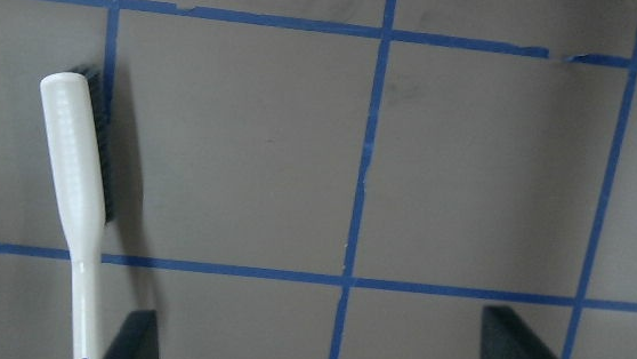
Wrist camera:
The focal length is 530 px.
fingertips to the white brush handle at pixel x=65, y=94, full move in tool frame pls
left by 0.181m / up by 0.061m / forward by 0.267m

